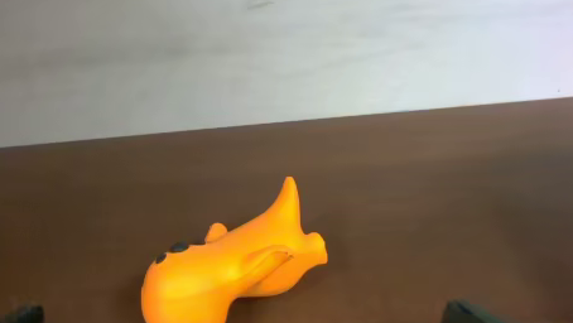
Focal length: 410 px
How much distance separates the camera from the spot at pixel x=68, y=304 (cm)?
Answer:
32.7
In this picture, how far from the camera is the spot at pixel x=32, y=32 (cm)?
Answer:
56.8
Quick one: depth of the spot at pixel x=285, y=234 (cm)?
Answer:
29.9
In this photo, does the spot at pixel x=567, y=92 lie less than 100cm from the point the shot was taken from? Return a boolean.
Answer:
true
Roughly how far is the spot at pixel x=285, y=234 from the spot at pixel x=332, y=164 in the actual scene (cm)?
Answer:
21.6
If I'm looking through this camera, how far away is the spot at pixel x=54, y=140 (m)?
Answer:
0.645
